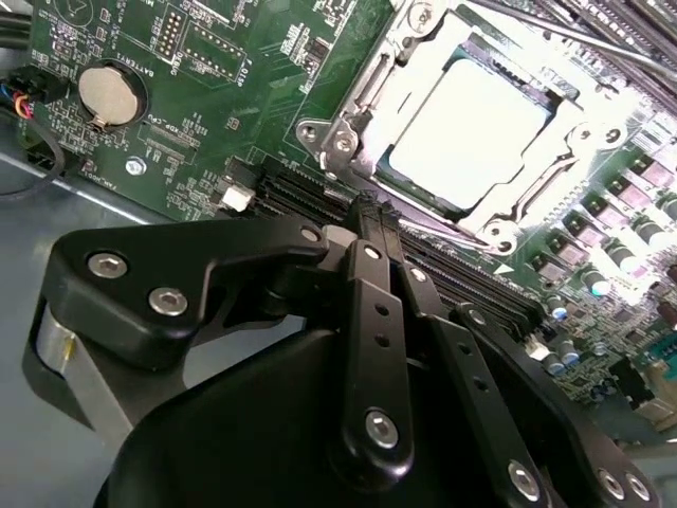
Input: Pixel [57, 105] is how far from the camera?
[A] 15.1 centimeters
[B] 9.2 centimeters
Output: [A]
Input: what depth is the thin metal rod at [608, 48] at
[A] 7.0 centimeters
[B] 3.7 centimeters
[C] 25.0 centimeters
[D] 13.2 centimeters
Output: [D]
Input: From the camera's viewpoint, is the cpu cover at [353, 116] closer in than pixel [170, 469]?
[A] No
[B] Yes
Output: [A]
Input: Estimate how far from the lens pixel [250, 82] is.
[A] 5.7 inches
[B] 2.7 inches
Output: [A]
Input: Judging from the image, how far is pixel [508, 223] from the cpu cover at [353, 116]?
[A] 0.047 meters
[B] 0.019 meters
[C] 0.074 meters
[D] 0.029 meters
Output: [C]
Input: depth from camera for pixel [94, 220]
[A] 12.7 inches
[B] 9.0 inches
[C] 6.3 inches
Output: [C]
